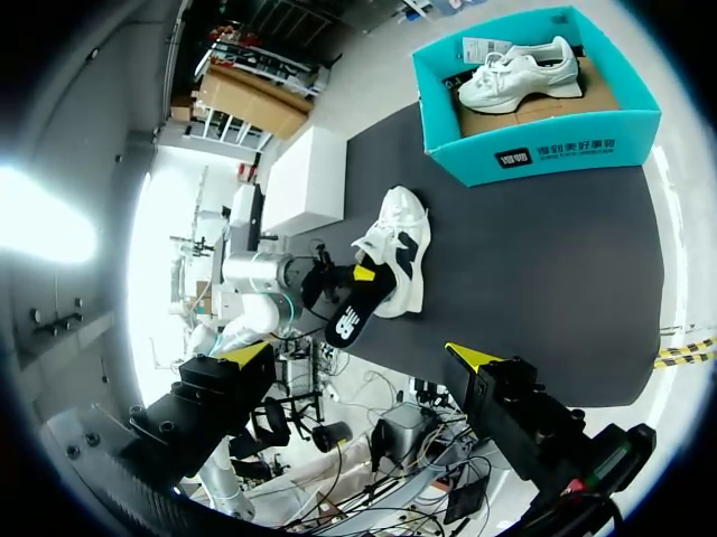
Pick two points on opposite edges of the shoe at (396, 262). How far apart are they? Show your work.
Actual span ≈ 24.6 cm
Edge pixels: (383, 200), (406, 310)
Span in the image = √((406 − 383)² + (310 − 200)²) = 112 px
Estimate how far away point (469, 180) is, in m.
0.398
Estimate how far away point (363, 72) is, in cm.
202.3
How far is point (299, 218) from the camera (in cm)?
71.2
